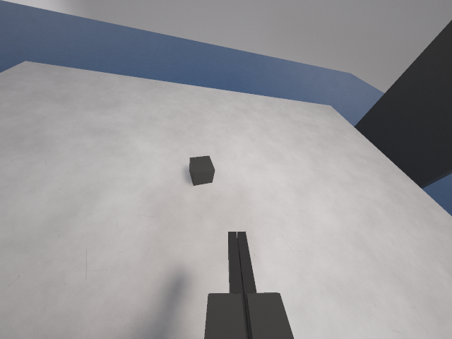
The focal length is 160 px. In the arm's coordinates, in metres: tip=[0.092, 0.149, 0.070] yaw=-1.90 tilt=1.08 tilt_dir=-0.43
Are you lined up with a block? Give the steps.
Block: at (201, 170)
Where the gripper would land, going straight down: (216, 267)
Gap right in the image ≈ -0.033 m
Gap up in the image ≈ 0.127 m
Image right, in the arm's axes = (cos(yaw), sin(yaw)) = (cos(-1.90), sin(-1.90)) = (-0.323, -0.946)
Image up, in the arm's axes = (-sin(yaw), cos(yaw)) = (0.946, -0.323)
Move = gap right × image right + gap up × image up = -0.033 × (-0.323, -0.946) + 0.127 × (0.946, -0.323) = (0.131, -0.010) m
New position = tip + move = (0.092, 0.149) + (0.131, -0.010) = (0.223, 0.139) m
Distance to move = √(0.131² + (-0.010)²) = 0.131 m
Lined up (within 0.02 m)? 0.131 ≥ 0.02, so no
